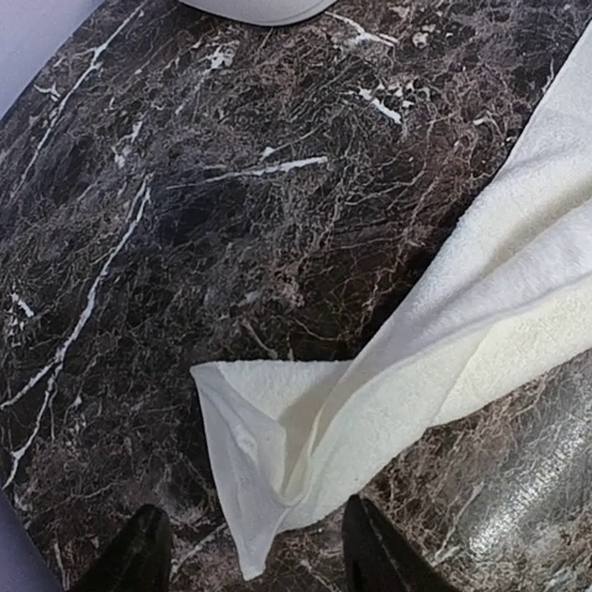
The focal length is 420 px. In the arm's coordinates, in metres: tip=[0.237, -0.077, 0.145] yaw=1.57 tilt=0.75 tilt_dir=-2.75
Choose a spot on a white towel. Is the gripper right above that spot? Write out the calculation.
White towel: pixel (544, 265)
Where the gripper would land: (326, 468)
Gap right in the image ≈ 0.111 m
Gap up in the image ≈ 0.084 m
Image right, in the arm's axes = (cos(yaw), sin(yaw)) = (cos(1.57), sin(1.57)) = (0.001, 1.000)
Image up, in the arm's axes = (-sin(yaw), cos(yaw)) = (-1.000, 0.001)
Move = gap right × image right + gap up × image up = 0.111 × (0.001, 1.000) + 0.084 × (-1.000, 0.001) = (-0.084, 0.111) m
New position = tip + move = (0.237, -0.077) + (-0.084, 0.111) = (0.153, 0.034) m
Length of the move = √((-0.084)² + 0.111²) = 0.139 m
Lined up (within 0.02 m)? 0.139 ≥ 0.02, so no
